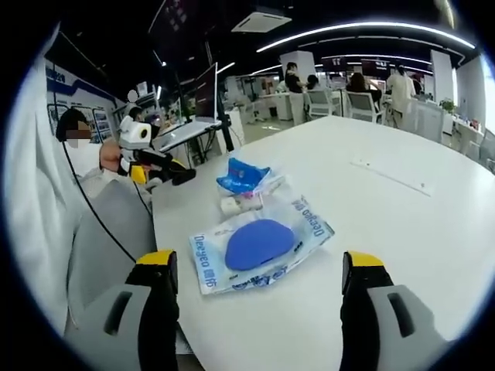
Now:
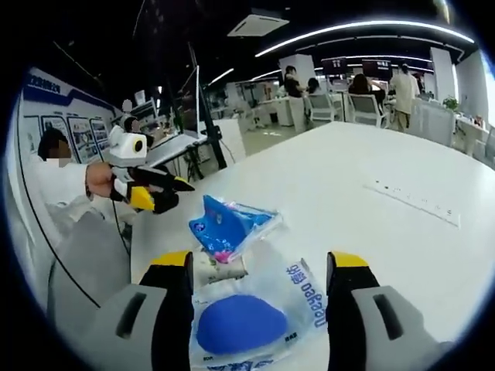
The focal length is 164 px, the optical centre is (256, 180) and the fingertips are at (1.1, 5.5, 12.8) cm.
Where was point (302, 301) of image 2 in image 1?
[304, 220]
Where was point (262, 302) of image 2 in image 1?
[276, 223]
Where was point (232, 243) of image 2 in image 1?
[253, 185]
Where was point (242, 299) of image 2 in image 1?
[261, 223]
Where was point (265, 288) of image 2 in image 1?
[278, 214]
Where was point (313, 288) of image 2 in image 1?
[310, 212]
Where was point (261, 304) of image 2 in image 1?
[274, 226]
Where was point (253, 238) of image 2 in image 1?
[268, 181]
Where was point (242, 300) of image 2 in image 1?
[261, 224]
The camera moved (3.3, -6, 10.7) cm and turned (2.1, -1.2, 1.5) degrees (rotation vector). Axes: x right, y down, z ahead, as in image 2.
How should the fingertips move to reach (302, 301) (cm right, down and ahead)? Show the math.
Match in image 1: (304, 220)
Lens distortion: too large to triangulate
Depth by eye ≈ 13.7 cm
Right of the camera ≈ 5.0 cm
Down from the camera ≈ 13.2 cm
Offset = (right, down, depth) - fingertips = (5.0, 13.2, 13.7) - (1.1, 5.5, 12.8) = (3.9, 7.7, 0.9) cm
Is that point where the fingertips would close? no
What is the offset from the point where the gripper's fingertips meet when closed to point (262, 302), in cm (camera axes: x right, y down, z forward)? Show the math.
Match in image 1: (276, 223)
Lens distortion: too large to triangulate
Depth by eye ≈ 14.7 cm
Right of the camera ≈ 0.7 cm
Down from the camera ≈ 13.9 cm
Offset = (right, down, depth) - fingertips = (0.7, 13.9, 14.7) - (1.1, 5.5, 12.8) = (-0.4, 8.4, 1.9) cm
Is that point where the fingertips would close? no
